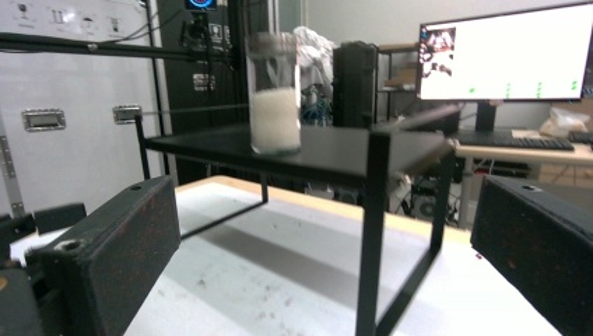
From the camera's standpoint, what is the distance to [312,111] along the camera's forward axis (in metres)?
2.452

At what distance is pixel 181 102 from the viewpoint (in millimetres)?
1956

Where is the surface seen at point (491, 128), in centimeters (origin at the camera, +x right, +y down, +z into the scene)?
(91.1, -18.2, 140.9)

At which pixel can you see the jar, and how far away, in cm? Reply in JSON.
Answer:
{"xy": [274, 95], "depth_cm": 25.9}

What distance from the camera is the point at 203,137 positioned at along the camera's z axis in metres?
0.388

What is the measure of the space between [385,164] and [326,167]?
0.050 m

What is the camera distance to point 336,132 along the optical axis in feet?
1.289

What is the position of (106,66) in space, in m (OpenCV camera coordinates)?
(-1.042, -0.554, 1.661)

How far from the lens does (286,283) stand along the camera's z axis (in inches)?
13.04

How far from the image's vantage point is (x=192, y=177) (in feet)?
6.757

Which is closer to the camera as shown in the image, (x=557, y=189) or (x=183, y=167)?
(x=557, y=189)

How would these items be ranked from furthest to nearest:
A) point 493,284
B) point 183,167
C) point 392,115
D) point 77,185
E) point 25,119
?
point 392,115, point 183,167, point 77,185, point 25,119, point 493,284

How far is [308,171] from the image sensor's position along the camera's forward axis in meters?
0.232

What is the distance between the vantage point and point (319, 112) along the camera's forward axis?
2473 mm

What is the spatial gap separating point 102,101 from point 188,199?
1.419 m

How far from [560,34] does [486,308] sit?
4.344 ft

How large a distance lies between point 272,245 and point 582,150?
1.180 meters

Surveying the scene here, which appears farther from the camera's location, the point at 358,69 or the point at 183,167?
the point at 358,69
